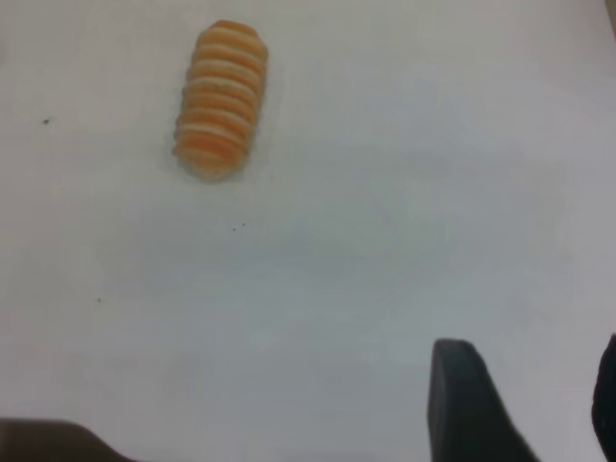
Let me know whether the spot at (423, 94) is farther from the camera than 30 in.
no
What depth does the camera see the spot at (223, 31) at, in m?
approximately 0.498 m
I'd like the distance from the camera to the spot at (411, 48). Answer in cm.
approximately 54.2 cm
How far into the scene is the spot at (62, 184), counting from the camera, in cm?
approximately 46.8 cm
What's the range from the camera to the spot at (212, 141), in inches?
approximately 17.6 in
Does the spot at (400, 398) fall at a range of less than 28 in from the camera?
yes
